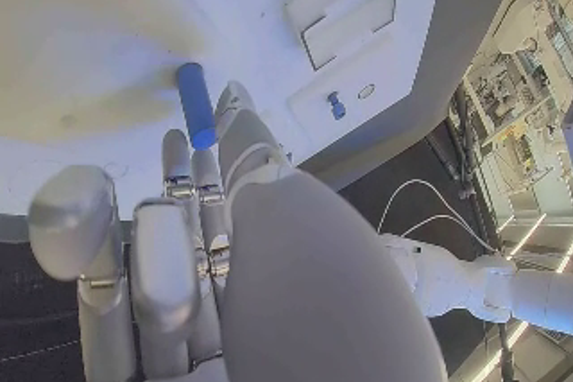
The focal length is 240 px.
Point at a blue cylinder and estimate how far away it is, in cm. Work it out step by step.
Pixel: (190, 78)
Edges: (187, 63), (206, 147)
Apparent size = sqrt((206 - 187)**2 + (147 - 63)**2) = 86 px
Actual size ~ 4.6 cm
Distance = focal length * actual size / apparent size = 240 * 4.6 / 86 = 12.8 cm
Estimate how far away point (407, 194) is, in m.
0.695
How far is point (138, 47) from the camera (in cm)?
11.1
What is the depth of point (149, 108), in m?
0.153
